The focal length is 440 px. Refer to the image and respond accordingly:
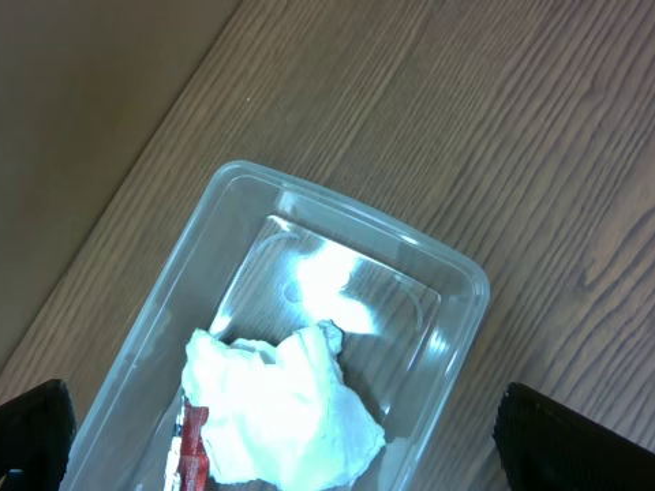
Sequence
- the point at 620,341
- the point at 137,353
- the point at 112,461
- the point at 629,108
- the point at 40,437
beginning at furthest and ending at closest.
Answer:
the point at 629,108 > the point at 620,341 > the point at 112,461 > the point at 137,353 > the point at 40,437

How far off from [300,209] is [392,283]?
0.319ft

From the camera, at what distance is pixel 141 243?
0.392 meters

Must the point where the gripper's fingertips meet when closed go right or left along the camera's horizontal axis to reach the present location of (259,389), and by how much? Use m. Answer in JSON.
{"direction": "left", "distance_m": 0.040}

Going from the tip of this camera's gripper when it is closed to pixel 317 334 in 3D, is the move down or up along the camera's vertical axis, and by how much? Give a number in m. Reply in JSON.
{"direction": "down", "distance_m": 0.032}

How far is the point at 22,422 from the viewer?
0.073 m

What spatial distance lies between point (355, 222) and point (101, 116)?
0.234 metres

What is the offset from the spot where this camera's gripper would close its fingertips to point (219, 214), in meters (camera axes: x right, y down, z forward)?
(-0.064, -0.055, 0.203)

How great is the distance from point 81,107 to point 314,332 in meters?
0.252

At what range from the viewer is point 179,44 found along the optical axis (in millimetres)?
387

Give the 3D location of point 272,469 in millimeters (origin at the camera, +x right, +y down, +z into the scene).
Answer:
(-40, 163, 319)

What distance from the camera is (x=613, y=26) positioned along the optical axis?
37.8cm

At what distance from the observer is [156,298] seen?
0.919 ft

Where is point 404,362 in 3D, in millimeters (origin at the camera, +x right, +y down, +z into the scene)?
(59, 90, 349)

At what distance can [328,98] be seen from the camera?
395mm

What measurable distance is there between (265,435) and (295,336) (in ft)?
0.246

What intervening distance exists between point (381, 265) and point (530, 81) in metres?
0.194

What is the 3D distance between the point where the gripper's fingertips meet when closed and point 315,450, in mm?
239

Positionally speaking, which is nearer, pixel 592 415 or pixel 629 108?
pixel 592 415

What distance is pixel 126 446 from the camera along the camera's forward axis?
323 millimetres

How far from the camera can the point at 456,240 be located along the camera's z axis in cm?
36.0

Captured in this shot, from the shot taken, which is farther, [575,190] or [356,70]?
[356,70]

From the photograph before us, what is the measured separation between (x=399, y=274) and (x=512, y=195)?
0.353 ft

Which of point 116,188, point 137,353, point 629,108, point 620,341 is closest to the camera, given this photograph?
point 137,353

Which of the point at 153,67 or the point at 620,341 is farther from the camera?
the point at 153,67

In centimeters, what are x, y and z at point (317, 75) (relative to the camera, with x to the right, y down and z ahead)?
(-1.0, -15.4, 40.0)

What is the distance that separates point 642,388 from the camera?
0.329 m
